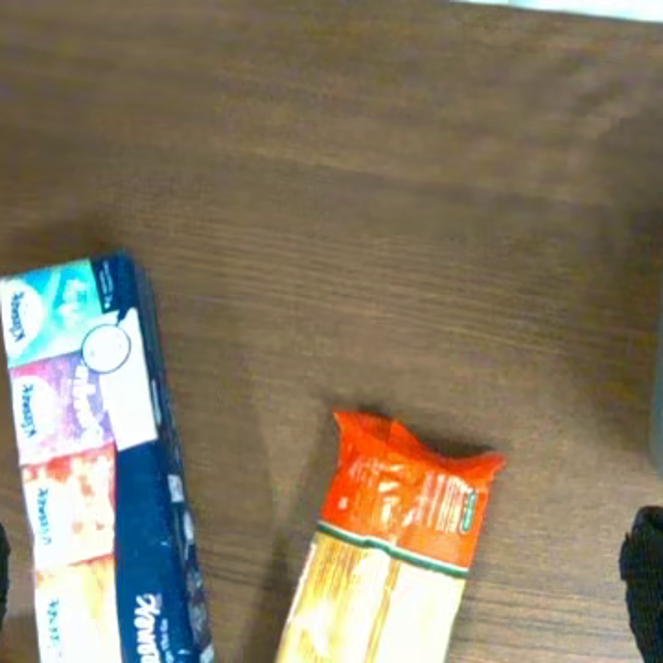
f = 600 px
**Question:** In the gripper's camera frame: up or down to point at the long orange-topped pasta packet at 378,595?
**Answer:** Down

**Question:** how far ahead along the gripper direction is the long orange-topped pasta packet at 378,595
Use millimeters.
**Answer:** 143 millimeters

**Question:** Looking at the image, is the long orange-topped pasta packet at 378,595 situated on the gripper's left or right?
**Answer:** Right

